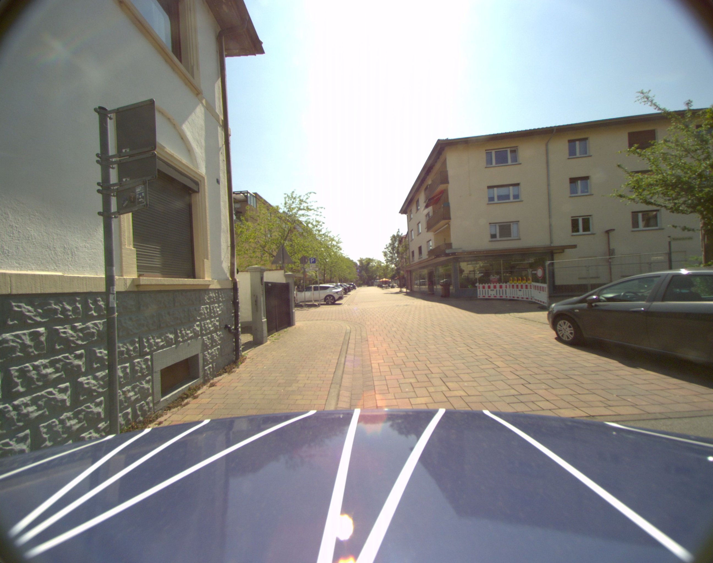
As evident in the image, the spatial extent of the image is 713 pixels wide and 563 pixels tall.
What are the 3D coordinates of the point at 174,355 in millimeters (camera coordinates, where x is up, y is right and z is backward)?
(-915, -2361, -3226)

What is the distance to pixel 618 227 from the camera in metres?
17.8

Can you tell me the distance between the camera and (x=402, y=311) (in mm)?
12906

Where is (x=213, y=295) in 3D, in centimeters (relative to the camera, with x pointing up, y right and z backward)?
(-19, -239, -416)

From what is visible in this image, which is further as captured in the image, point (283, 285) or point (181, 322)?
point (283, 285)

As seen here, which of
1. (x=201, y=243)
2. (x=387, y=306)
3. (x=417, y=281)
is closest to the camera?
(x=201, y=243)

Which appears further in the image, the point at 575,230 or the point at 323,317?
the point at 575,230

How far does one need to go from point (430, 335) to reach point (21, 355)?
284 inches

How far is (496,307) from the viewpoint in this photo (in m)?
13.0

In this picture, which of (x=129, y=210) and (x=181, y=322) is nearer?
(x=129, y=210)

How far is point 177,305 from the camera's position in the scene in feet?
11.0

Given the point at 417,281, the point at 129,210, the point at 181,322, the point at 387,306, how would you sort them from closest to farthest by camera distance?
the point at 129,210 → the point at 181,322 → the point at 387,306 → the point at 417,281

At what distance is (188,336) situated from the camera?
3520 mm

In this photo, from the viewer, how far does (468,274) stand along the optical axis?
2672cm

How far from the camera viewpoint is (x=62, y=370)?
2.03 metres

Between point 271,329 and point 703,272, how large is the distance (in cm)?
1030

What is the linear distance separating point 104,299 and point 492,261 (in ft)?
85.1

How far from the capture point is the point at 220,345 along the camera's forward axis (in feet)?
14.9

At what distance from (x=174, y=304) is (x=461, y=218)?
1979 centimetres

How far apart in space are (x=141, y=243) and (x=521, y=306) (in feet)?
48.2

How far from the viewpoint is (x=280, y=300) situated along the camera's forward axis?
8.10 m

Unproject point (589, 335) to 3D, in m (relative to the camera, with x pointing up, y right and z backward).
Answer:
(-0.97, 4.37, -4.72)

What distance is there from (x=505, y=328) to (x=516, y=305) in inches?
253
